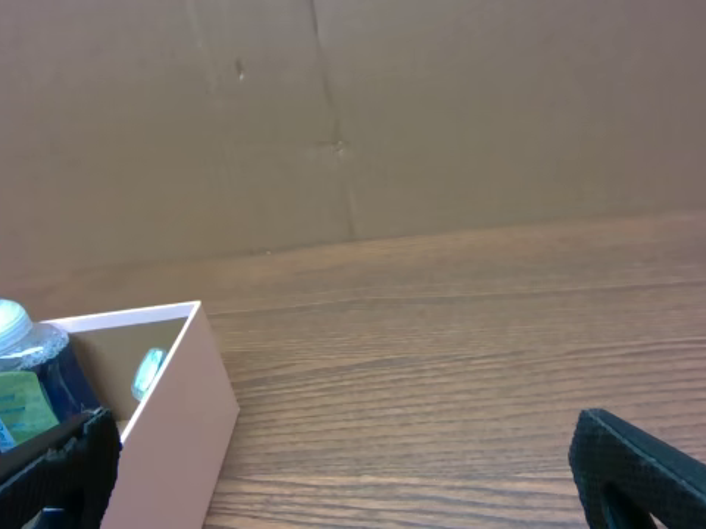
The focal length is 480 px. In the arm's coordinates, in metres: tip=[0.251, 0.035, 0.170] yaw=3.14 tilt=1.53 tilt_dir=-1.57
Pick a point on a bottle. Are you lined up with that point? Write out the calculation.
Bottle: pixel (16, 375)
Spot straight below the gripper: below the picture
Offset right in the picture ≈ -0.234 m
Offset up in the picture ≈ 0.177 m
Picture right, in the arm's axes = (cos(yaw), sin(yaw)) = (cos(3.14), sin(3.14)) = (-1.000, 0.002)
Picture up, in the arm's axes = (-sin(yaw), cos(yaw)) = (-0.002, -1.000)
Move = offset right · picture right + offset up · picture up = -0.234 · (-1.000, 0.002) + 0.177 · (-0.002, -1.000) = (0.234, -0.177) m
Target = tip + move = (0.251, 0.035) + (0.234, -0.177) = (0.485, -0.142) m
Distance to move = √(0.234² + (-0.177)²) = 0.293 m
Lined up (within 0.02 m)? 0.293 ≥ 0.02, so no
